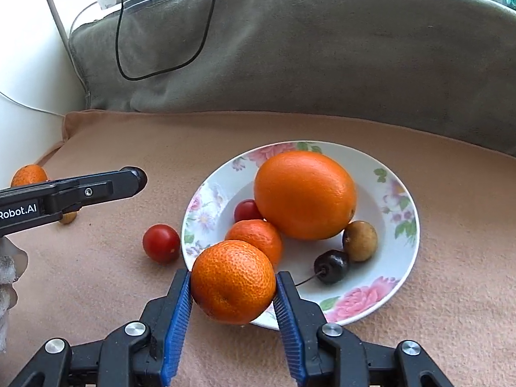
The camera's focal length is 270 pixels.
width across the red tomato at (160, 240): 3.4 centimeters
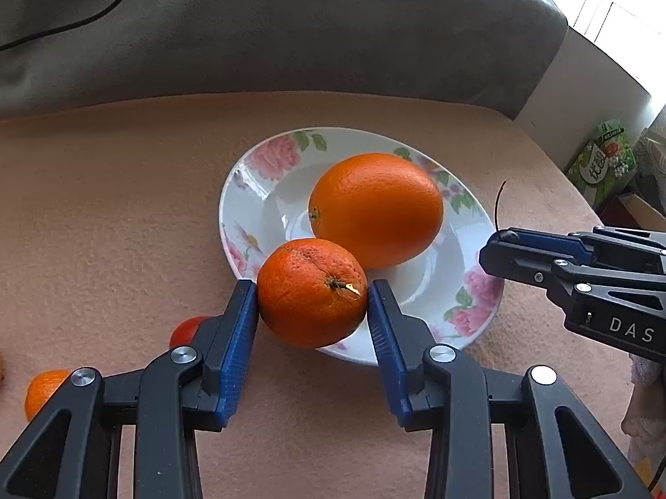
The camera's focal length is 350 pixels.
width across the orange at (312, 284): 3.6 centimeters
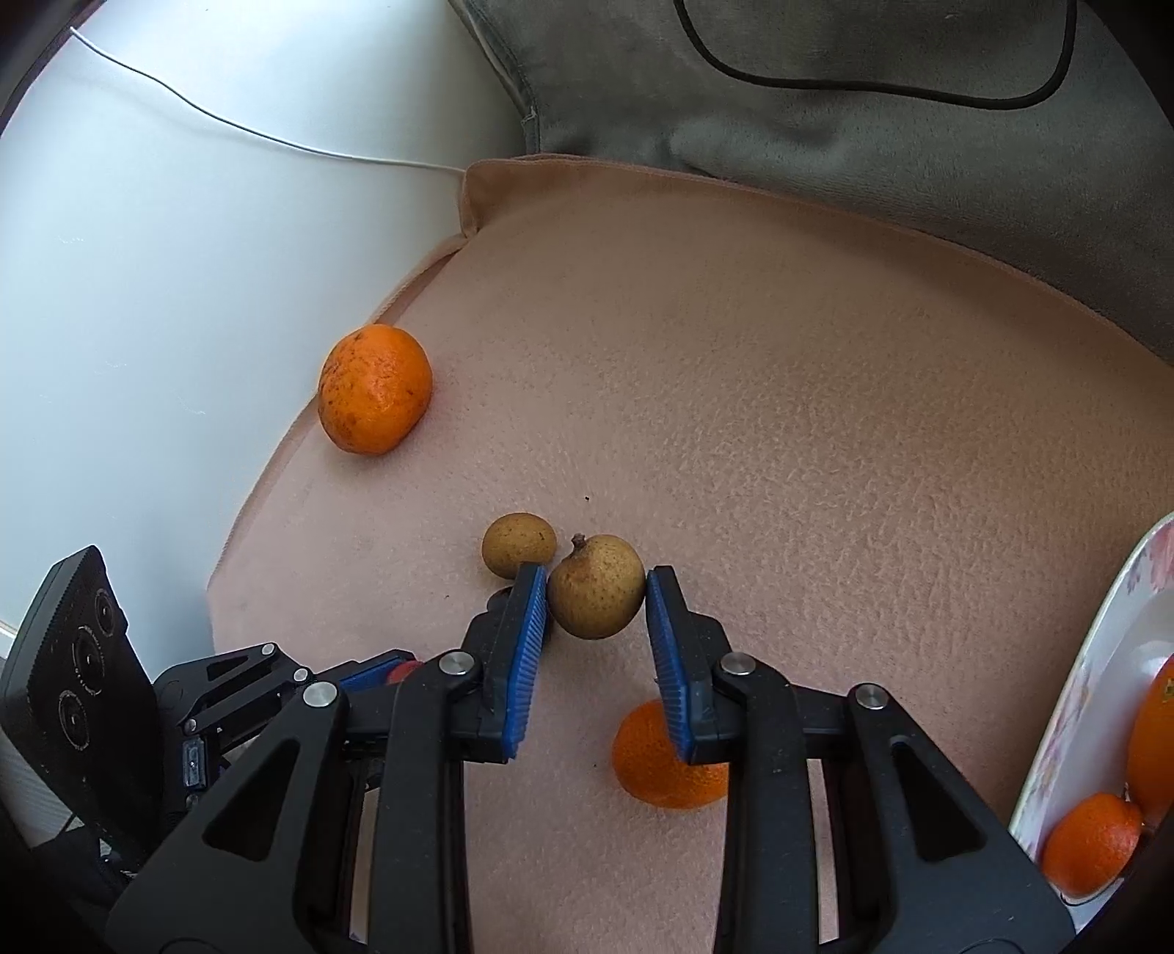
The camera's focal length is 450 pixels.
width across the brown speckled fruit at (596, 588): 2.6 centimeters
